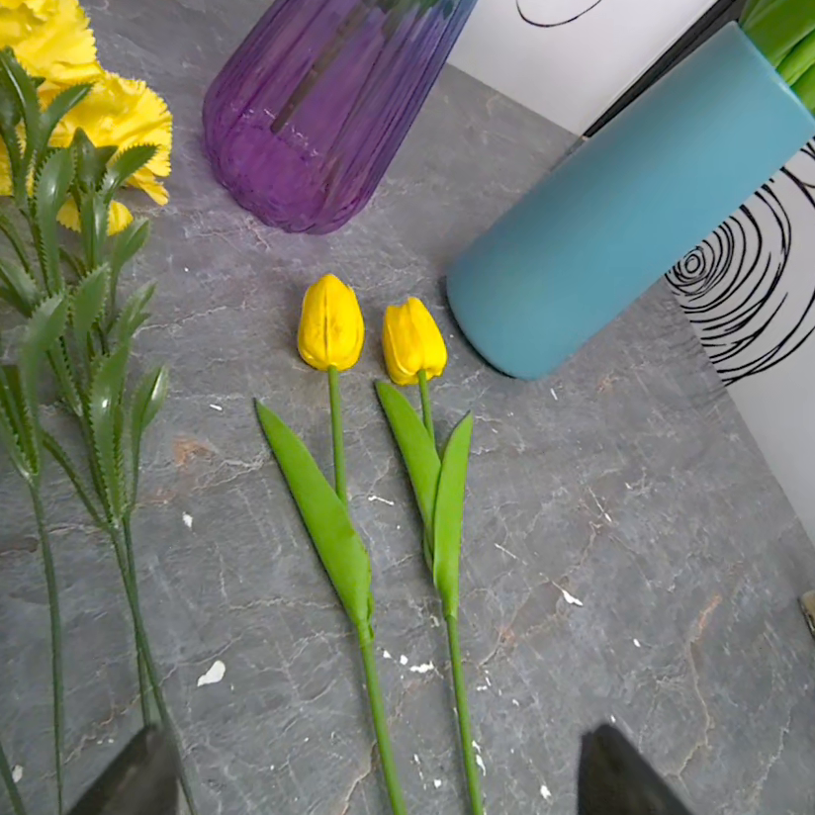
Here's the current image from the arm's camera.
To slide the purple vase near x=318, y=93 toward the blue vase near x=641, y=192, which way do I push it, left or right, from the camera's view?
Right.
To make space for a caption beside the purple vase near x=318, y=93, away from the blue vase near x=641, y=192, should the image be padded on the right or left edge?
Left.
